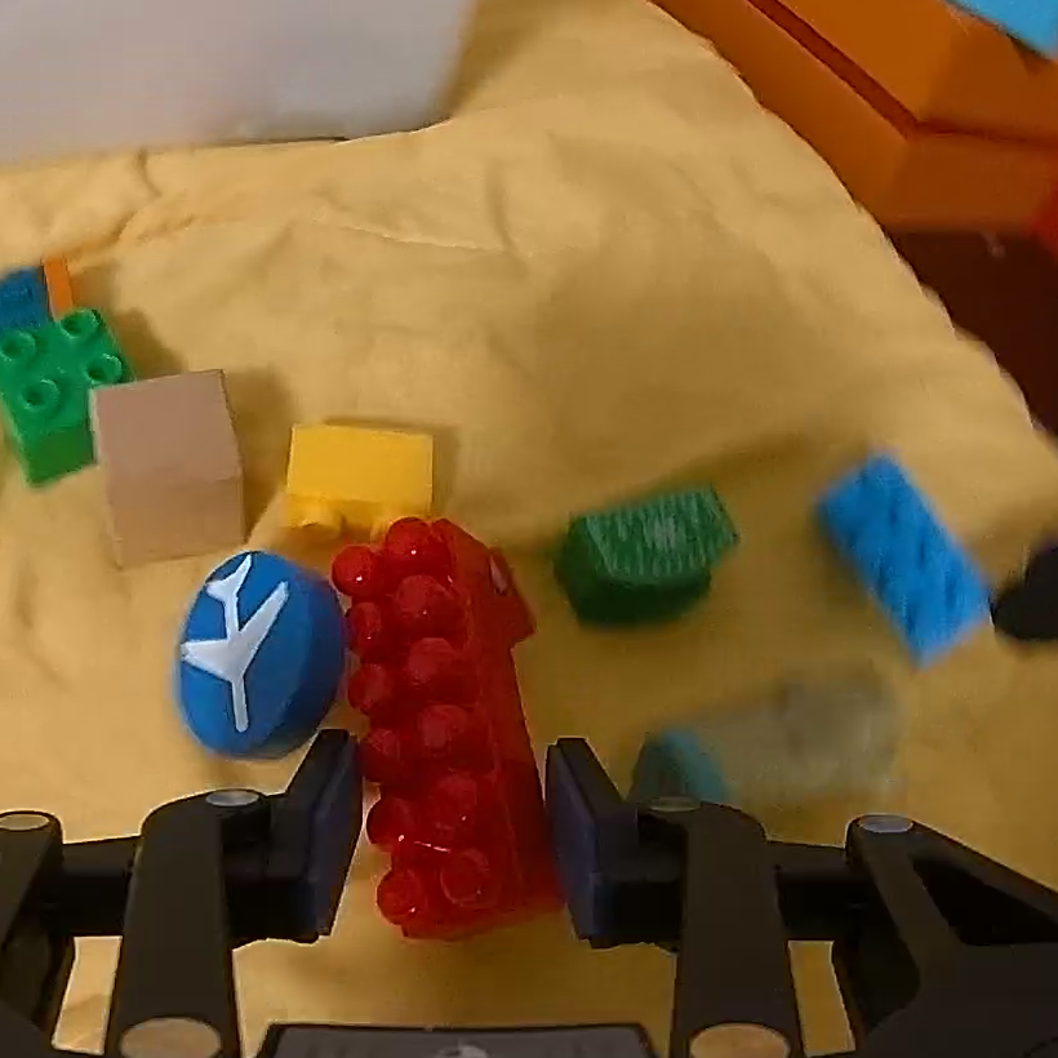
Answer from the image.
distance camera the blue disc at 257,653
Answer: That's 16.1 cm.
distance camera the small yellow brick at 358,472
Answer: That's 20.9 cm.
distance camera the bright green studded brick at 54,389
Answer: That's 19.9 cm.
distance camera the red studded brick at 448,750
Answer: That's 14.4 cm.
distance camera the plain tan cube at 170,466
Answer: That's 18.9 cm.
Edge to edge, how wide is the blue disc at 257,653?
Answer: Something like 2.9 cm.
